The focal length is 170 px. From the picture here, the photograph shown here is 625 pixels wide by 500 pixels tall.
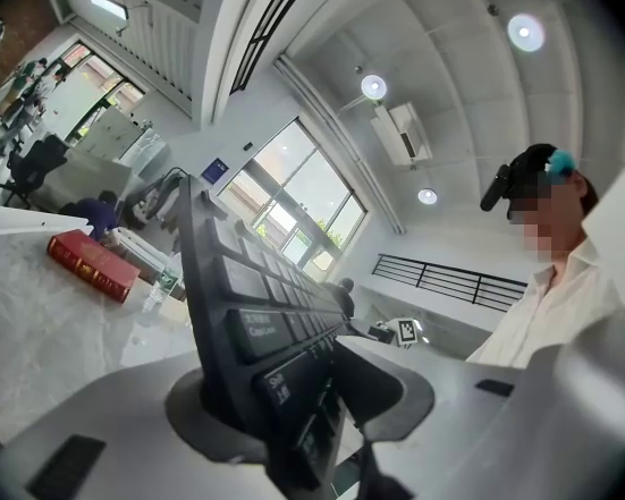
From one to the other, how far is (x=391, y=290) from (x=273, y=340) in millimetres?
4275

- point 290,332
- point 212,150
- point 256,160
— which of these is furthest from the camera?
point 256,160

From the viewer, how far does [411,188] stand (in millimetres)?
4001

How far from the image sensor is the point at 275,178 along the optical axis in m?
3.173

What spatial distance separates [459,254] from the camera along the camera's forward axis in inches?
128.42

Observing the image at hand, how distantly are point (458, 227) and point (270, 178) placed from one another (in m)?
4.487

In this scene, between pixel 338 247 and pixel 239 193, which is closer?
pixel 239 193

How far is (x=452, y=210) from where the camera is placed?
3676 mm

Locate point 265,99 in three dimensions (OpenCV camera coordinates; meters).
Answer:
(-0.873, -3.021, 2.687)

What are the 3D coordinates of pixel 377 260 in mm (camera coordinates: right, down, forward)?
(1665, 259, 4280)

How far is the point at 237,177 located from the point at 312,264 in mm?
2359

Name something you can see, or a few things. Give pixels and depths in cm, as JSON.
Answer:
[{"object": "keyboard", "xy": [242, 299], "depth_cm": 6.0}]

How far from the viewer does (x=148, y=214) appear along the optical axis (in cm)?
185.5

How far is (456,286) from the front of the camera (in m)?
3.177

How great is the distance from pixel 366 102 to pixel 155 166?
14.930 feet

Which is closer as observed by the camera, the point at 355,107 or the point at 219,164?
the point at 219,164

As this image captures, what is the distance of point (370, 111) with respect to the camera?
134.27 inches

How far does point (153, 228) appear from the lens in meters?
1.906
